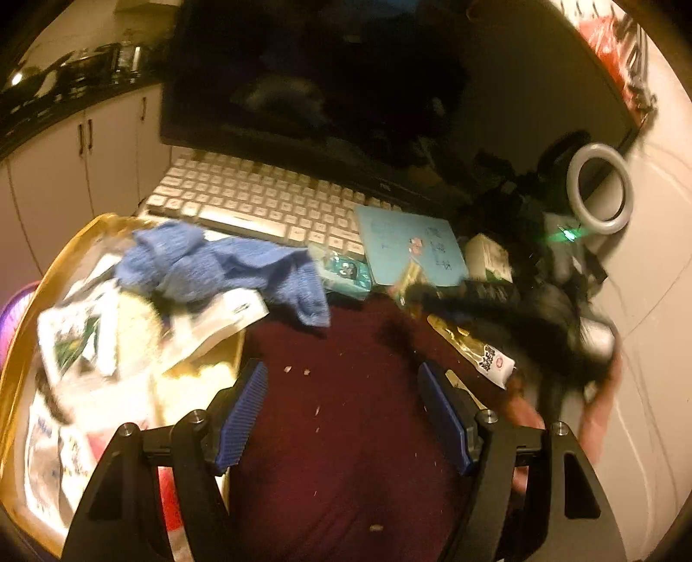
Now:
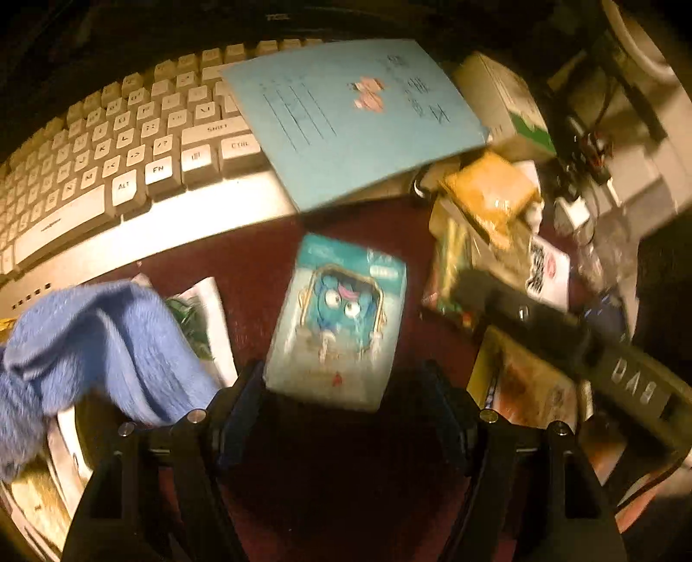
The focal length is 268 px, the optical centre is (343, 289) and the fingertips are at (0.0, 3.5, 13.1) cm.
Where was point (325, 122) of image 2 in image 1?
[394, 253]
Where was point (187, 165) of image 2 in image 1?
[331, 243]
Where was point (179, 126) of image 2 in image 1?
[329, 223]
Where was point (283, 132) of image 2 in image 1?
[376, 249]
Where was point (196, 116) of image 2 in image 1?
[338, 223]
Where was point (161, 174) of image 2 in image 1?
[318, 239]
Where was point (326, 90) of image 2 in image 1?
[398, 236]
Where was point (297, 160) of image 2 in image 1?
[380, 265]
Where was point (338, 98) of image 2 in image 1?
[402, 243]
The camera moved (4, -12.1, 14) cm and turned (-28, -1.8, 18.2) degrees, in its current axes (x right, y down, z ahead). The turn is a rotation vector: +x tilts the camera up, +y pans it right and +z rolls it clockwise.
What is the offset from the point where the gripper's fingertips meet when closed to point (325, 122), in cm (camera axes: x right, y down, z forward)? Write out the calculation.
Match in image 1: (394, 253)
Lens distortion: too large to triangulate
Depth by eye: about 12.4 cm
Right of the camera: about -1.0 cm
Down from the camera: about -9.0 cm
Offset = (right, down, depth) - fingertips = (-1.0, -9.0, 12.4) - (0.0, 3.5, 13.1) = (-1.0, -12.5, -0.7) cm
Would the fingertips close on that exact spot? no
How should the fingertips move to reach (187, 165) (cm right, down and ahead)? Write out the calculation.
Match in image 1: (331, 243)
Lens distortion: too large to triangulate
Depth by eye: about 11.4 cm
Right of the camera: about -8.4 cm
Down from the camera: about -6.6 cm
Offset = (right, down, depth) - fingertips = (-8.4, -6.6, 11.4) - (0.0, 3.5, 13.1) = (-8.4, -10.1, -1.7) cm
Would the fingertips close on that exact spot? no
